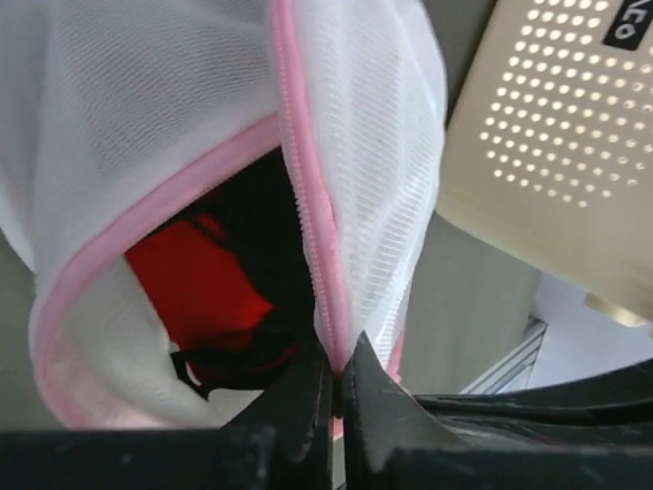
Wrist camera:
What's the camera depth reading for the spot at (483, 61)? In centimetres, please. Return JSON.
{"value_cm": 37.4}
How far away from the viewer does the spot at (562, 470) sit? In centimetres, please. Return JSON.
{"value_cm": 3.1}
From the camera, how far is the spot at (499, 90)? In centimetres, please. Return JSON.
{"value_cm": 36.4}
Find the distance between the spot at (598, 426) and the spot at (499, 90). In centimetres, please. Return JSON.
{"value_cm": 24.5}
Determine whether the spot at (51, 436) is positioned farther from the camera than the spot at (636, 82). Return JSON.
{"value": false}
